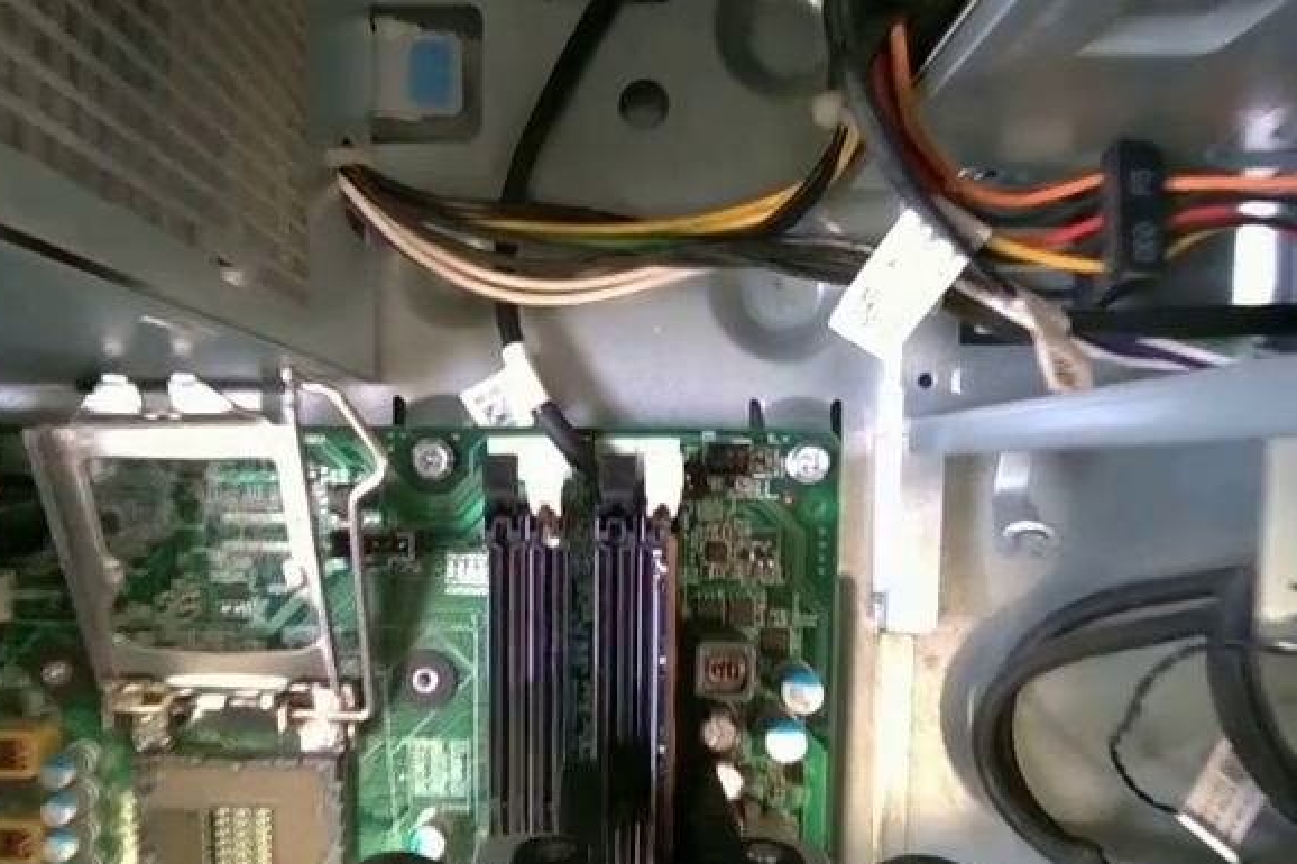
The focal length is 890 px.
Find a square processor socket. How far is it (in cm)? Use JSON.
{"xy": [236, 835], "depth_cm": 17.9}
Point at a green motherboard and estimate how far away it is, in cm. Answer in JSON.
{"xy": [72, 817], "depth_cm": 17.6}
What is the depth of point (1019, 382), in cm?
17.2
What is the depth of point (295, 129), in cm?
13.4
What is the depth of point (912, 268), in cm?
14.0
